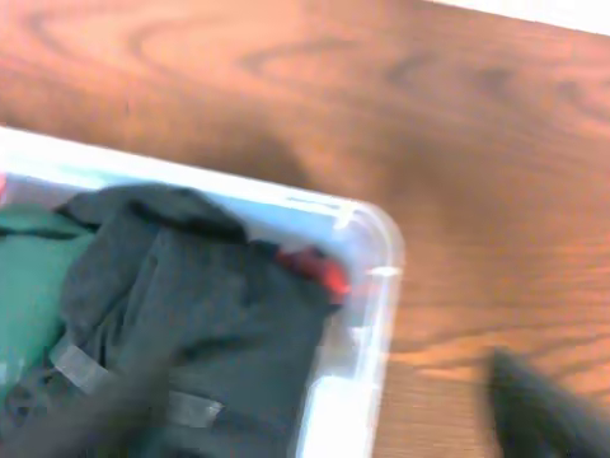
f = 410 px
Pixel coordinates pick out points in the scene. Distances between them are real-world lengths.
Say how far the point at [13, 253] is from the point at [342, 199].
23 centimeters

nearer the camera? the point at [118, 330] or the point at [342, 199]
The point at [118, 330]

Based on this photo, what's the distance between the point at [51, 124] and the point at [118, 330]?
25 centimeters

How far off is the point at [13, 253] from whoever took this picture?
21 centimeters

